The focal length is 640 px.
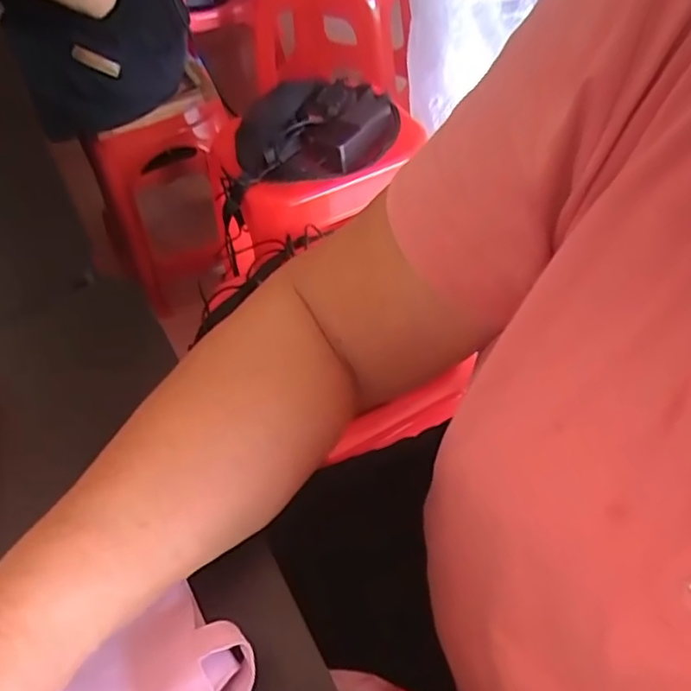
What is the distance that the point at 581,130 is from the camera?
223 millimetres

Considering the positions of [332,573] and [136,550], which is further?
[332,573]

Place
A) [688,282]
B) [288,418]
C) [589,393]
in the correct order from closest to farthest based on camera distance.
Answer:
[688,282], [589,393], [288,418]

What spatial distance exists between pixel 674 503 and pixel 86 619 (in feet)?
0.69

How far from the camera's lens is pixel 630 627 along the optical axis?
23.6cm

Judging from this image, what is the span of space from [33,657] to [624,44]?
10.96 inches

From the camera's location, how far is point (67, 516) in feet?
0.81

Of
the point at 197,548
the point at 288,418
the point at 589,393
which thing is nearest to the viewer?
the point at 589,393

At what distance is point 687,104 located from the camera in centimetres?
20.1

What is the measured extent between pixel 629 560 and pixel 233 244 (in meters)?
0.92

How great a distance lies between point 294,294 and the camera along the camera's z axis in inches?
13.02

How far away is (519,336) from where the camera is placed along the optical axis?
0.26 metres

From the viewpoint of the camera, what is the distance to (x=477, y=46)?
1130 mm

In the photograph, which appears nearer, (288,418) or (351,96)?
(288,418)

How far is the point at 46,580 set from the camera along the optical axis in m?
0.22

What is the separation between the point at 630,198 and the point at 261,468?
0.19 meters

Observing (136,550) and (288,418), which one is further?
(288,418)

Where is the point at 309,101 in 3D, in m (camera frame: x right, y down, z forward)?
(-0.057, -0.385, 1.013)

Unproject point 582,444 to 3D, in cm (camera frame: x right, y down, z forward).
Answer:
(9.1, 3.8, 24.6)

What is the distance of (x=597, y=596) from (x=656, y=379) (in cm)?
8.8

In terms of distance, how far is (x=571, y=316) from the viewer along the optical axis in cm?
24.1

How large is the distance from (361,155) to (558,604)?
2.648ft

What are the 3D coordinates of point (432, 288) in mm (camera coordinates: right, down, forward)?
(40, -27, 298)
